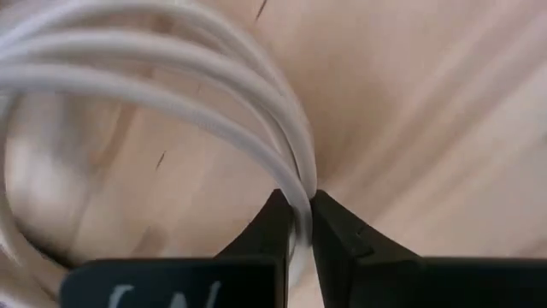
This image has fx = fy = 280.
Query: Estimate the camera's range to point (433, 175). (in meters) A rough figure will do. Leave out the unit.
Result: 0.11
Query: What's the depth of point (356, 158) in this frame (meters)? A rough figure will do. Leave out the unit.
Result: 0.12
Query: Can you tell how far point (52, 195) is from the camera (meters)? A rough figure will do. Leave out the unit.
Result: 0.16
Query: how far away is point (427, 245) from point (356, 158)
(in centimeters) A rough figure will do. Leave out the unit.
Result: 6
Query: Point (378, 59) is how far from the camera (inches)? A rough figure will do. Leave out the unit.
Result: 4
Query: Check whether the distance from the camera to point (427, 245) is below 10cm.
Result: no
